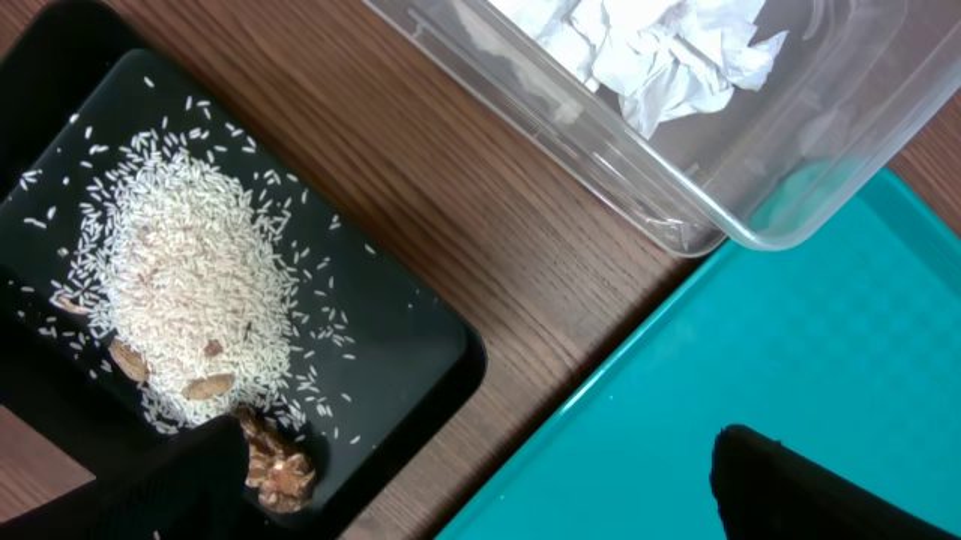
Horizontal and vertical move so the jaws point at the black tray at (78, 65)? In mm, please. No need to be exact.
Answer:
209mm left, 58mm up.
How far does the black tray lie from the point of view of this shot? In mm, please. No need to be exact.
Answer:
Around 251mm.
